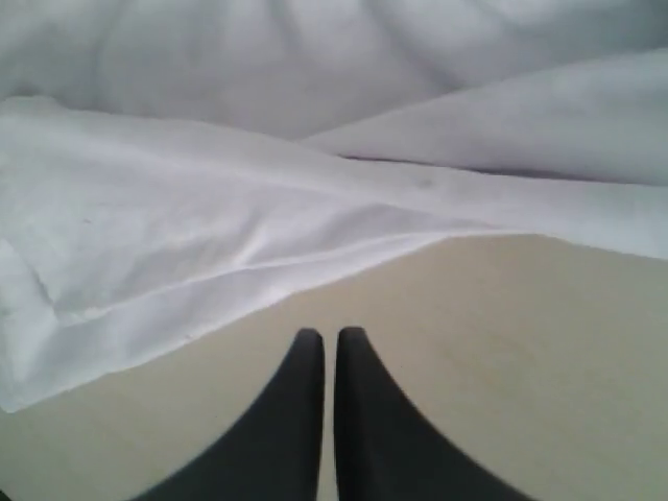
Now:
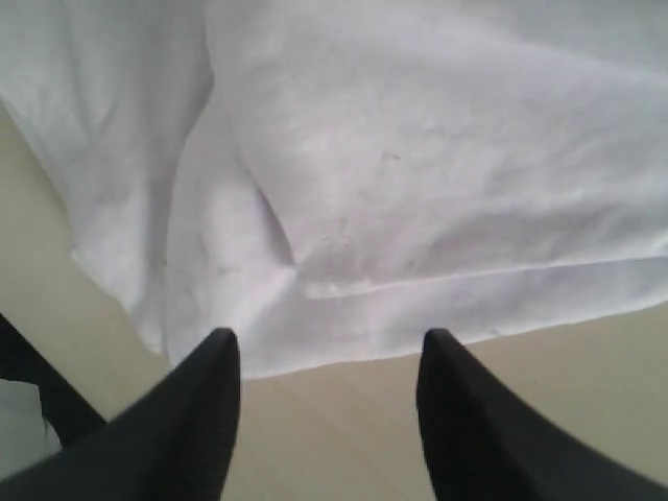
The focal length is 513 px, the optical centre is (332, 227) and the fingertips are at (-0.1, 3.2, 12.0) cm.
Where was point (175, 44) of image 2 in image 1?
out of view
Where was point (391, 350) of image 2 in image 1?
[133, 359]
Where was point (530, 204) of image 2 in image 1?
[169, 244]
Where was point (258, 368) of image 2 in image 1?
[46, 386]
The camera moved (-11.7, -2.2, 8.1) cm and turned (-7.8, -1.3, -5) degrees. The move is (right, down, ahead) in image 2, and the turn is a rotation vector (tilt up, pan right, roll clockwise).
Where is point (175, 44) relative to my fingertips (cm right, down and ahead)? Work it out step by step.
In image 1: out of view, so can't triangulate
Depth ≈ 18.2 cm
Right of the camera = (x - centre x) · depth / focal length = (175 - 332) · 18.2 / 513 = -5.6 cm
Down from the camera = (y - centre y) · depth / focal length = (44 - 227) · 18.2 / 513 = -6.5 cm
Offset = (right, down, depth) - fingertips = (-5.6, -6.5, 18.2) - (-0.1, 3.2, 12.0) = (-5.5, -9.7, 6.2) cm
Would the fingertips close on that exact spot? no
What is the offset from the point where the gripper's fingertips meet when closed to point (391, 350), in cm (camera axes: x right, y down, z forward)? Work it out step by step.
In image 1: (133, 359)
Lens distortion: small
Without the rotation = (133, 359) rotated by (7.8, 1.3, 5) degrees = (143, 269)
Disparity in x = 143 - 391 = -248 px
Pixels from centre = 143 - 332 = -189 px
Depth = (focal length · move right - pixels from centre · move ahead) / disparity = (513 · (-11.7) - (-189) · 8.1) / (-248) = (-6002.1 - (-1530.9)) / (-248) = -4471.2 / (-248) = 18.0 cm
Right of the camera = (x - centre x) · depth / focal length = (391 - 332) · 18.0 / 513 = 2.1 cm
Down from the camera = (y - centre y) · depth / focal length = (350 - 227) · 18.0 / 513 = 4.3 cm
Offset = (right, down, depth) - fingertips = (2.1, 4.3, 18.0) - (-0.1, 3.2, 12.0) = (2.2, 1.1, 6.0) cm
Would the fingertips close on that exact spot? no
